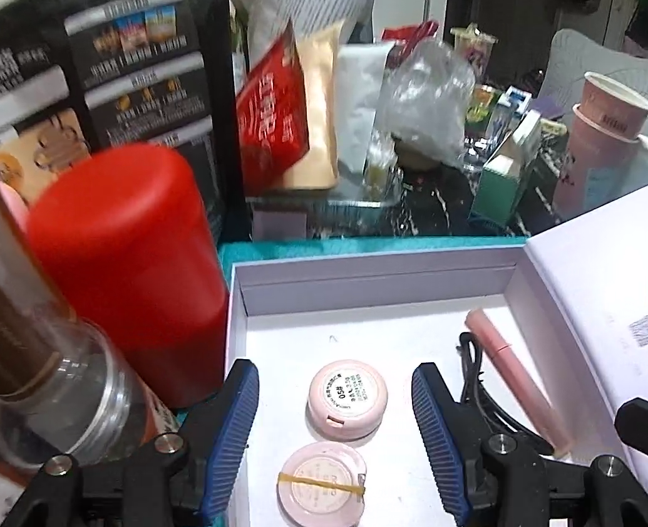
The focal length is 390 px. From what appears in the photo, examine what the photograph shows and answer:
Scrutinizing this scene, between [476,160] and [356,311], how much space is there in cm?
31.6

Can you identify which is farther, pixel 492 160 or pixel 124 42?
pixel 492 160

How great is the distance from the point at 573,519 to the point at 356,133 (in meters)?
0.330

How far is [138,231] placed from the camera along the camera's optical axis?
0.512 feet

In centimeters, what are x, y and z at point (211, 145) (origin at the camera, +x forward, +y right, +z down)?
(27.2, -8.5, -8.9)

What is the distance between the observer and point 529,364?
0.849ft

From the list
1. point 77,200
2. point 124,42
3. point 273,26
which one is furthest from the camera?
point 273,26

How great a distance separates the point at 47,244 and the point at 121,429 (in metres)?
0.089

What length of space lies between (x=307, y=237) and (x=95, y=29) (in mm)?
254

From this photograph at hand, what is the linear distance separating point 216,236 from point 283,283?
0.090 m

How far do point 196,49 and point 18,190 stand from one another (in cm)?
15.3

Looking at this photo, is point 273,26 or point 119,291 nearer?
point 119,291

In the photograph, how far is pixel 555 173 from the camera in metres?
0.492

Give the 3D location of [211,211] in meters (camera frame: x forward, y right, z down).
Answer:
(0.300, -0.091, -0.042)

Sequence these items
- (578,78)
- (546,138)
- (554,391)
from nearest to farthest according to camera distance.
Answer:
1. (554,391)
2. (546,138)
3. (578,78)

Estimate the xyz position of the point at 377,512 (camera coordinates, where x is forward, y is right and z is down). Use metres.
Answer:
(0.191, 0.031, 0.146)

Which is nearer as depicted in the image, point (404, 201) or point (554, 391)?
point (554, 391)

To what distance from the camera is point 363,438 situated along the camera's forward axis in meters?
0.226

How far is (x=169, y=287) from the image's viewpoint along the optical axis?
0.182m

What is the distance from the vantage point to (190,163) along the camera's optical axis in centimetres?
26.4

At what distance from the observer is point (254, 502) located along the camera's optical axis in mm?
195

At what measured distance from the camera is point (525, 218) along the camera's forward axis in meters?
0.409

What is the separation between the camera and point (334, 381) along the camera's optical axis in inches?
9.10
